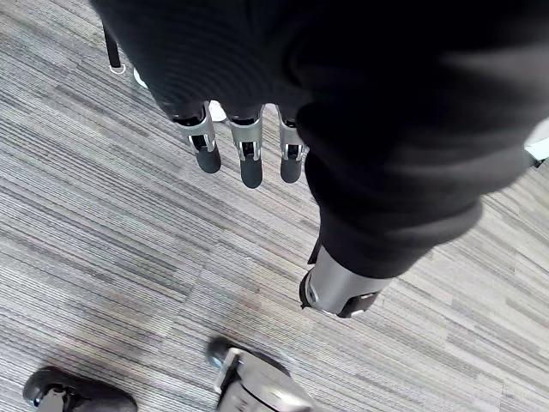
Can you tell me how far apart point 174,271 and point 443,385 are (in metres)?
0.84

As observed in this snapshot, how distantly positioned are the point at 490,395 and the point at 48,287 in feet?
4.15

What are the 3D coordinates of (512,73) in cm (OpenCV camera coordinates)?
(3.8, -2.4, 4.2)

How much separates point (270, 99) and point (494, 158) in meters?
0.06

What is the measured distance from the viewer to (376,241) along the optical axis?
0.08 m

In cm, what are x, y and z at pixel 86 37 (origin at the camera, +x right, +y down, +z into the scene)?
(-48.1, -43.4, 62.2)

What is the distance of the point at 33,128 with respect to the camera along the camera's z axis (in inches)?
21.88

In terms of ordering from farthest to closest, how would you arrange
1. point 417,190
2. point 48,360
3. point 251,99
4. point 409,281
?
point 409,281 > point 48,360 > point 251,99 > point 417,190

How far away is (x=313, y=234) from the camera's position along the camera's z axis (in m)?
0.71

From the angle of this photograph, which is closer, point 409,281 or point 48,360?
point 48,360

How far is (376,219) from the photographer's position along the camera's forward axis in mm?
73

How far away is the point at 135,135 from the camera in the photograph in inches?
24.26

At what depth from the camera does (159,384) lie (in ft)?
1.76

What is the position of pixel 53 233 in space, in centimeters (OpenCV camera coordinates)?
(-47.7, 4.0, 53.5)

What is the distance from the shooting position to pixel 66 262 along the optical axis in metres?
0.53

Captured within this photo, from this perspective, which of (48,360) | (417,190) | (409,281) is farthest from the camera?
(409,281)

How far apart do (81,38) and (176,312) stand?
696 mm

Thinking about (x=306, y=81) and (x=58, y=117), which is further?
(x=58, y=117)

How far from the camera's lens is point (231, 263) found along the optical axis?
2.063ft

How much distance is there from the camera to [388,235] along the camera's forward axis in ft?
0.25

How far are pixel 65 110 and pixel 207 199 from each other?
0.37 meters

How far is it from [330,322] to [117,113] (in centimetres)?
74.5
